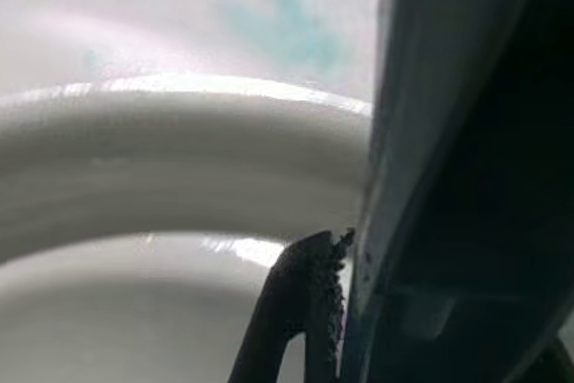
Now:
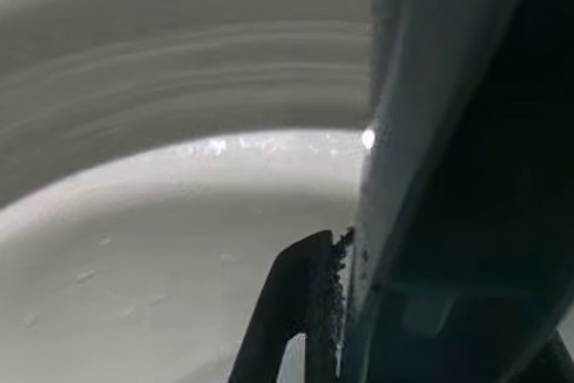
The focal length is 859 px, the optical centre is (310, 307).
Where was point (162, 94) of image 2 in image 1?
[96, 205]
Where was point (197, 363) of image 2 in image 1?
out of view
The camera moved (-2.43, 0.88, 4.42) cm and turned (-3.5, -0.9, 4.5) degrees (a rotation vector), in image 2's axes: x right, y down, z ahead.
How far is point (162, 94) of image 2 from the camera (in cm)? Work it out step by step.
Same point in image 1: (96, 205)
Lens distortion: small
Corrected for the turn = (96, 205) rotated by (3.5, 0.9, -4.5) degrees = (99, 169)
Parallax in y = 169 - 94 = 75 px
Pixels from centre = 169 - 307 = -138 px
Depth = (focal length * move down - pixels from centre * move ahead) / parallax = (859 * 0.88 - (-138) * 4.42) / 75 = (755.92 - (-609.96)) / 75 = 1365.88 / 75 = 18.2 cm
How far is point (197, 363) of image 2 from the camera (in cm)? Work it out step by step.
Same point in image 1: out of view, so can't triangulate
Estimated depth ≈ 22.4 cm
